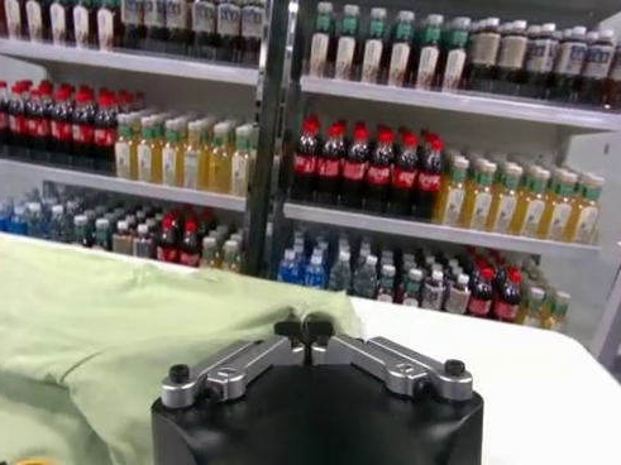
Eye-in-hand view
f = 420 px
**Question:** Can you tell how far the spot at (187, 264) is from the camera?
**Answer:** 129.5 centimetres

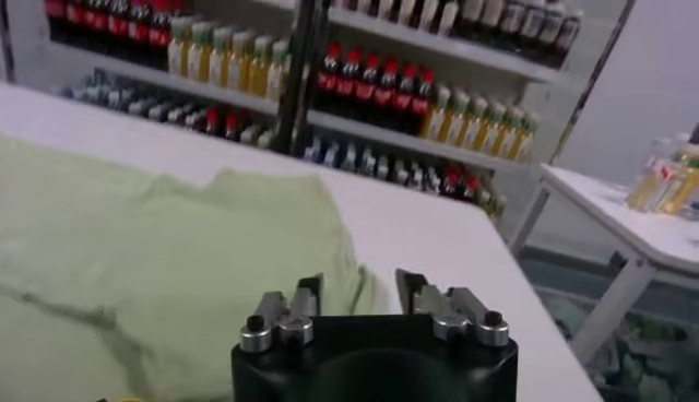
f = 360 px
**Question:** Can you tell how far the spot at (536, 233) is from the camera?
**Answer:** 223.8 centimetres

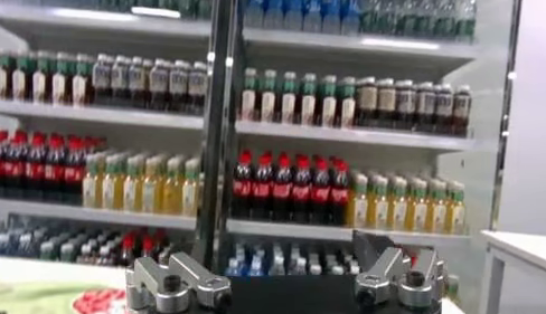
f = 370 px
**Question:** Can you tell how far the spot at (7, 89) is from the camera?
**Answer:** 135.8 centimetres

